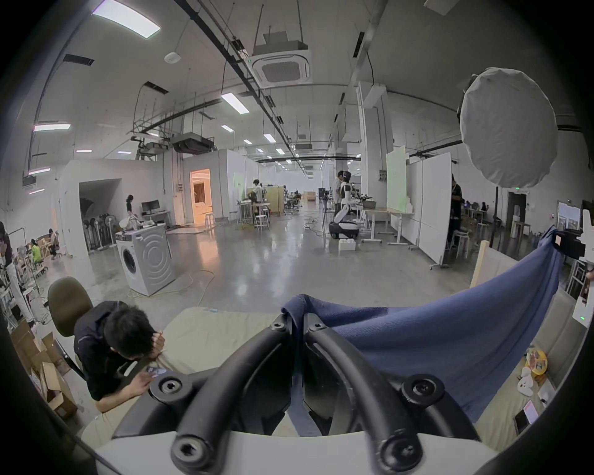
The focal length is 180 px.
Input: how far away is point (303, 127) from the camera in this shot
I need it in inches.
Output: Seen from the camera, point (303, 127) lies at a depth of 260.8 in.
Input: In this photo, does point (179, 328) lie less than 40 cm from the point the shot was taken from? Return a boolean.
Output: False
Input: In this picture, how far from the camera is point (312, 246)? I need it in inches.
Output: Point (312, 246) sits 144.9 in from the camera.
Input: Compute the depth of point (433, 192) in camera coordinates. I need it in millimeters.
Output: From the viewpoint of this photo, point (433, 192) is 2350 mm away.
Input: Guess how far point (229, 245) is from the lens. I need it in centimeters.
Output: From the viewpoint of this photo, point (229, 245) is 393.5 cm away.
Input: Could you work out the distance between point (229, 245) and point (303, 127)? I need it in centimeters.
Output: The distance of point (229, 245) from point (303, 127) is about 590.0 cm.
